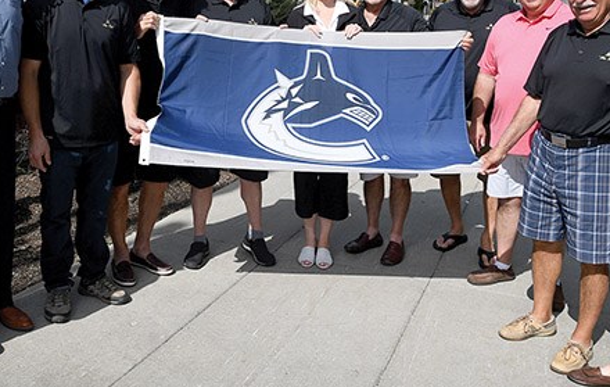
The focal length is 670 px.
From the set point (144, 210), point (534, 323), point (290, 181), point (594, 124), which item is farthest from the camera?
point (290, 181)

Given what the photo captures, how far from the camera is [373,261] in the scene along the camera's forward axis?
5.18 meters

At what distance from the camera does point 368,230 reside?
5422 millimetres

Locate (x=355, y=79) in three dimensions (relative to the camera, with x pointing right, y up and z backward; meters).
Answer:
(0.35, 0.79, -4.64)

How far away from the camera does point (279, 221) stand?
20.2 feet

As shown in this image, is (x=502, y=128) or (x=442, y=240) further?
(x=442, y=240)

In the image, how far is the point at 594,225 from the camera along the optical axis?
3.50 metres

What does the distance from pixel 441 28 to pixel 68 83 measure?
8.82 ft

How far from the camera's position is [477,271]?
4927 millimetres

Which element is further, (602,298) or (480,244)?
(480,244)

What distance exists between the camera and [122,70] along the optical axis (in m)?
3.92

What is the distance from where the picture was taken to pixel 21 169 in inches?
266

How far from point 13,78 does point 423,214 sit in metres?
4.17

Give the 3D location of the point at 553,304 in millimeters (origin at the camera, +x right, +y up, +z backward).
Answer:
(1575, -698, -4414)

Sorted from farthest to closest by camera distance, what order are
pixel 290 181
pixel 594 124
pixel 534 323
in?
pixel 290 181 > pixel 534 323 > pixel 594 124

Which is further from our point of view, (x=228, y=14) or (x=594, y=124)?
(x=228, y=14)

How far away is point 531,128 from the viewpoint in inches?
165

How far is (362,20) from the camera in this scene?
15.7 feet

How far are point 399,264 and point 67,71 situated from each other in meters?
2.81

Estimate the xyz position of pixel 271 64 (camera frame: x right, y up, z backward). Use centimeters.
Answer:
(-24, 89, -458)

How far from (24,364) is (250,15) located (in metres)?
2.68

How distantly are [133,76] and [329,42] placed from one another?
140cm

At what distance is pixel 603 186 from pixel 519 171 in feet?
3.31
